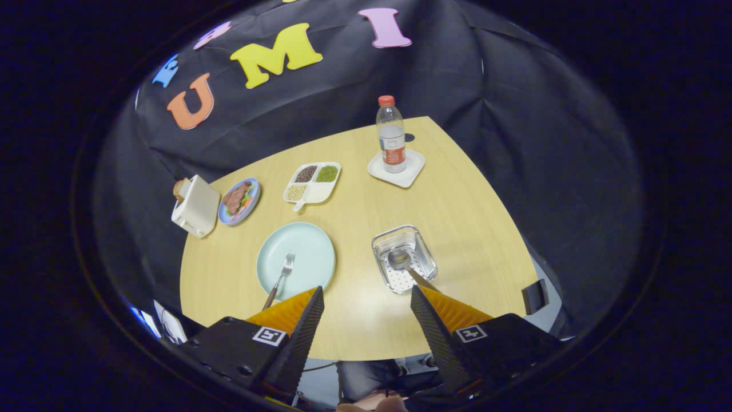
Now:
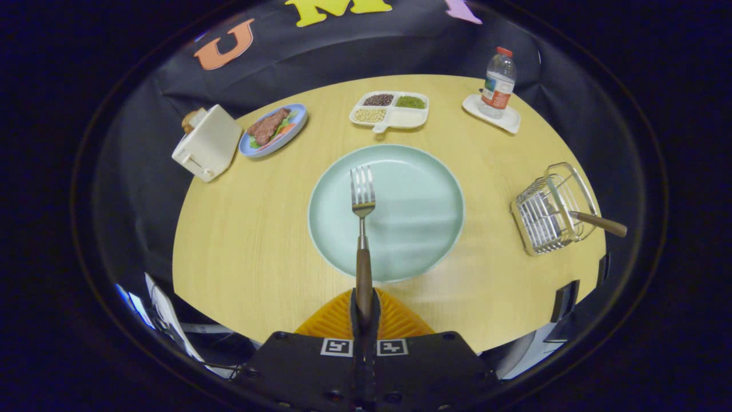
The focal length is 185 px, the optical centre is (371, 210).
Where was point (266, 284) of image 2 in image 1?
[241, 307]
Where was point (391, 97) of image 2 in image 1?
[315, 170]
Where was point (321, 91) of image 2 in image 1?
[274, 159]
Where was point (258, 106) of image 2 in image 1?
[231, 169]
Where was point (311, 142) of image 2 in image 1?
[262, 215]
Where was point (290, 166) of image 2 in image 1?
[250, 233]
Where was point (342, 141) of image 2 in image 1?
[279, 215]
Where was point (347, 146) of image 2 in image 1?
[281, 220]
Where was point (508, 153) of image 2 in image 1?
[398, 209]
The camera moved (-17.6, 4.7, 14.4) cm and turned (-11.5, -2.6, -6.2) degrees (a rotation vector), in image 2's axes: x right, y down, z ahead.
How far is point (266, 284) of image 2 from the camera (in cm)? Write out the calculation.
In image 1: (241, 307)
Lens distortion: too large to triangulate
Depth by eye ~ 23.0 cm
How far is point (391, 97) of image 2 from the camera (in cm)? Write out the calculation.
In image 1: (315, 170)
Lens distortion: too large to triangulate
Depth by eye ~ 36.3 cm
